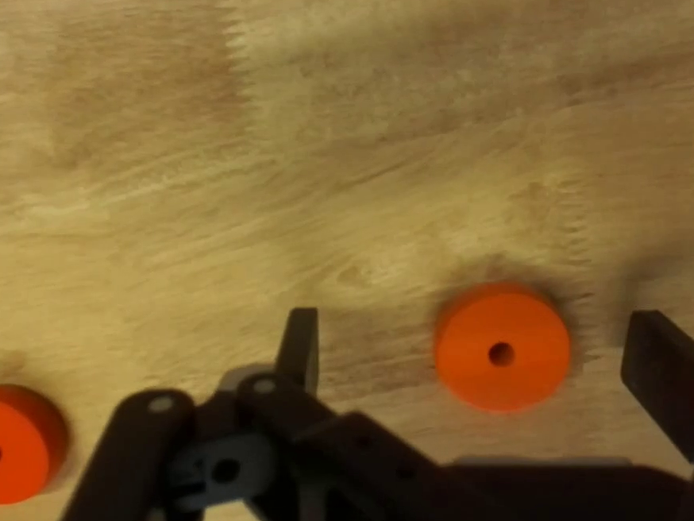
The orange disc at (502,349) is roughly 37 mm across.
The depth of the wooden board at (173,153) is 165 mm.
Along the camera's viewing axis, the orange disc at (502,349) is 167 mm out.
